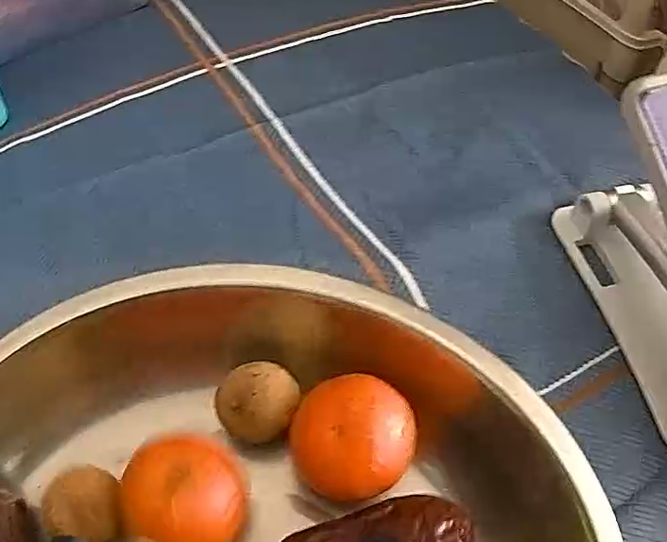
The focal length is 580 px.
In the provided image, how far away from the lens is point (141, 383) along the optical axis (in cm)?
17.8

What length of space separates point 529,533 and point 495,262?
105 millimetres

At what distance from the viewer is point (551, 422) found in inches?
5.99

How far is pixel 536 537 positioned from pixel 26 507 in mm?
156

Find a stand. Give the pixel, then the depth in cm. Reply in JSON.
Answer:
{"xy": [638, 336], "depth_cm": 20.5}

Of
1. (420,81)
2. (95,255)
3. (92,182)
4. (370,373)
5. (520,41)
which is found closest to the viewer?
(370,373)

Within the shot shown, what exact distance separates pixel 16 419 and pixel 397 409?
0.12 meters

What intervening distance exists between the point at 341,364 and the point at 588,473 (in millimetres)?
81

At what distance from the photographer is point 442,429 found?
16.9 cm

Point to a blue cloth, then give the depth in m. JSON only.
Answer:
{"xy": [317, 128], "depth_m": 0.259}

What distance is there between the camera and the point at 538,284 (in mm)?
218

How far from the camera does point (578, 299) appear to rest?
8.49 inches

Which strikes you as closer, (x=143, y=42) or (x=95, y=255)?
(x=95, y=255)

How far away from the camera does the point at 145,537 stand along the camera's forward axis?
0.475ft

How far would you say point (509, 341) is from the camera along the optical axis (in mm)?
202

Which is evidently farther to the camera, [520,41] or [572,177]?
[520,41]

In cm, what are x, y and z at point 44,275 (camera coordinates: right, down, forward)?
(-10.9, -0.2, 20.3)

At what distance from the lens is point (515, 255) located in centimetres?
22.4

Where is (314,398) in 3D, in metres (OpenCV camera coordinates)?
(-0.005, 0.035, 0.159)

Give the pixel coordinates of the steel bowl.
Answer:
[554,412]
